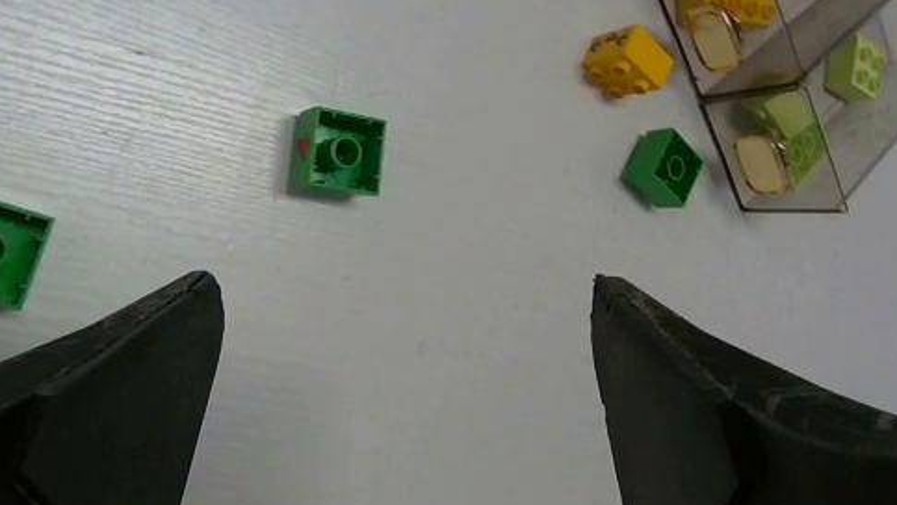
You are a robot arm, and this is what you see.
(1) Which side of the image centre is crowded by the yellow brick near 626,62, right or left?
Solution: Right
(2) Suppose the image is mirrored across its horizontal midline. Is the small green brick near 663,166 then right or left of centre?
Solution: Right
